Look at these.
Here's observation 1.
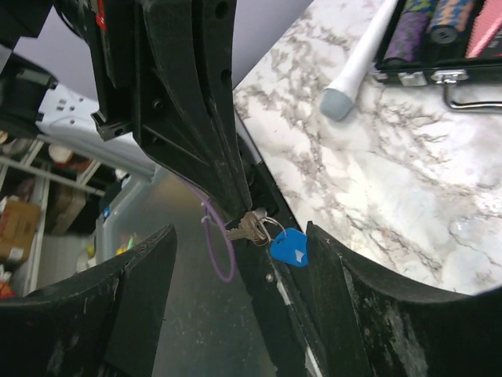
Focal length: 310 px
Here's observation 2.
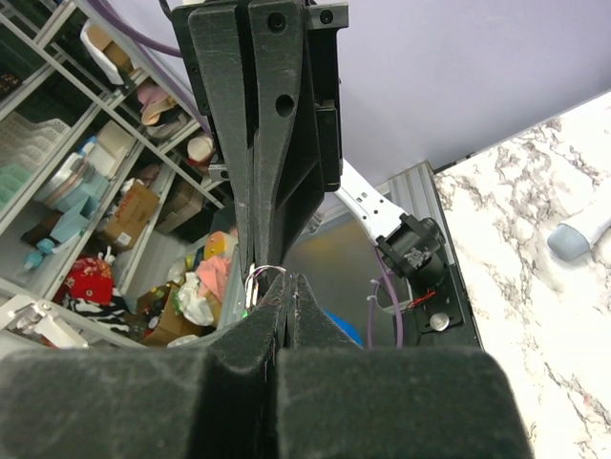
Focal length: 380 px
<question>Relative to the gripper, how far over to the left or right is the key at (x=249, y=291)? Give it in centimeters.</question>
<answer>left by 1.8 cm</answer>
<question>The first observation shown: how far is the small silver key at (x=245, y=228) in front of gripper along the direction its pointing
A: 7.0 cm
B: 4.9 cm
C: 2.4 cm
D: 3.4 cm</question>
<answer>C</answer>
